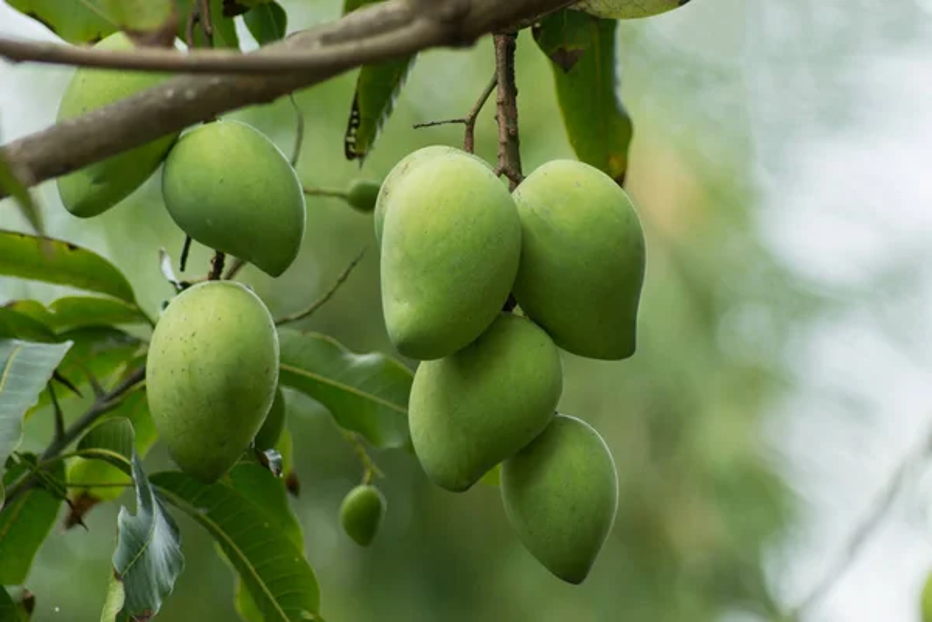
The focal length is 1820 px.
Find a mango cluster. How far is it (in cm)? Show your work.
Position in the image: (502, 345)
Opposite edges: (480, 159), (558, 576)
Span in the image = √((558 - 480)² + (576 - 159)²) = 424 px
Real span ≈ 20.5 cm
Depth = focal length · real span / span in the image = 1820 · 20.5 / 424 = 88.0 cm
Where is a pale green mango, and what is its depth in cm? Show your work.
Position in the image: (446, 254)
Opposite edges: (429, 359), (463, 153)
Span in the image = √((463 - 429)² + (359 - 153)²) = 209 px
Real span ≈ 9.8 cm
Depth = focal length · real span / span in the image = 1820 · 9.8 / 209 = 85.3 cm
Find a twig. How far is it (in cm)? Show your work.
Position in the image: (507, 109)
Opposite edges: (505, 33), (511, 188)
Span in the image = √((511 - 505)² + (188 - 33)²) = 155 px
Real span ≈ 8.1 cm
Depth = focal length · real span / span in the image = 1820 · 8.1 / 155 = 95.1 cm
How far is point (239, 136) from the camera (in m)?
0.905
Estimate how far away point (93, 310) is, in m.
1.194
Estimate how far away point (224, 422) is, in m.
0.872
